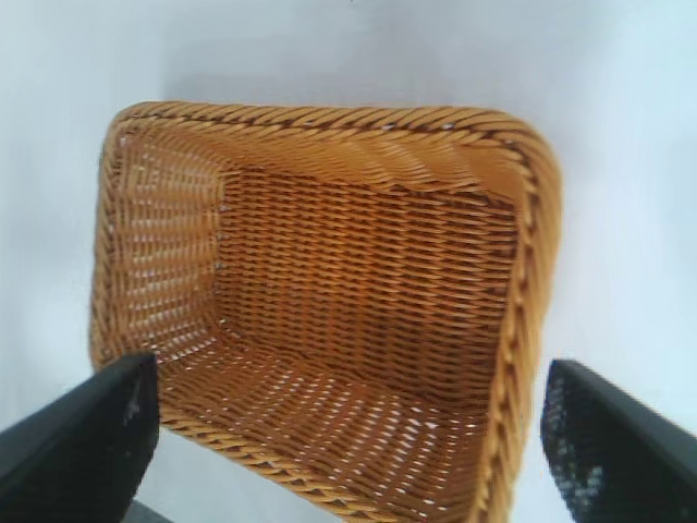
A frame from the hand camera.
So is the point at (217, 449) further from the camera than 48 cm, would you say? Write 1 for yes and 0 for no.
0

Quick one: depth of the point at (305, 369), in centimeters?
It's about 36.2 cm away.

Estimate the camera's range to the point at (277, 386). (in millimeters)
I'd say 350 mm.

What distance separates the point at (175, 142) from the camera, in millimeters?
Approximately 353 mm.

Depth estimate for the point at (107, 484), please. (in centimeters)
The camera is 9.8 cm from the point at (107, 484).

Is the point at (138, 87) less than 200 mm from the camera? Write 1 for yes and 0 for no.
0

